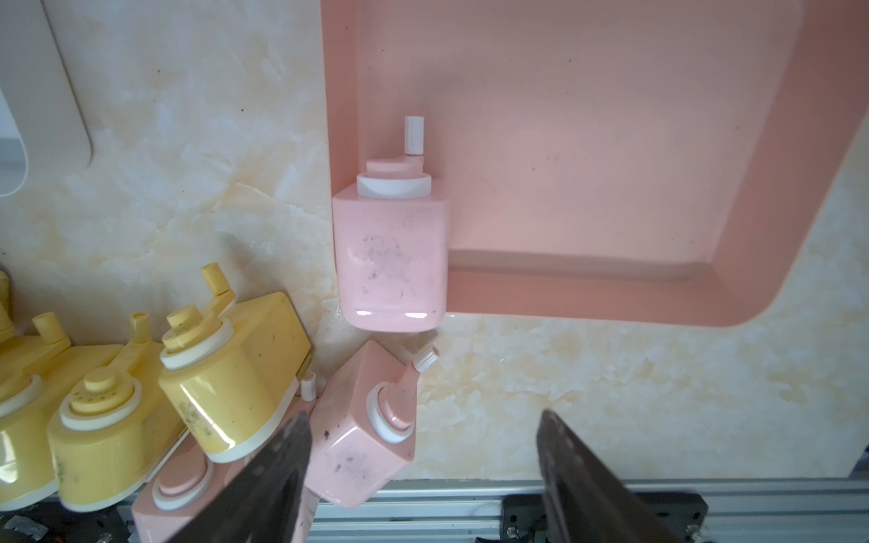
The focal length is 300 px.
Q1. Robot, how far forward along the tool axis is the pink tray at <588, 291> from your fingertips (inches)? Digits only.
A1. 4.7

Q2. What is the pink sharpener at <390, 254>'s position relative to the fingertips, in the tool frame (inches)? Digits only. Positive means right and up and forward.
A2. -0.6, 1.2, 2.3

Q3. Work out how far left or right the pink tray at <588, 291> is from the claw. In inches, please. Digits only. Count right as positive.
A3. 4.4

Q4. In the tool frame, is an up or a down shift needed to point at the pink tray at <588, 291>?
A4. down

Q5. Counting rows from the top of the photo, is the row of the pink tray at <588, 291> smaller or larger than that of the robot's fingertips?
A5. smaller

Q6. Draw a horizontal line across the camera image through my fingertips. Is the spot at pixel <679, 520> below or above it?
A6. below

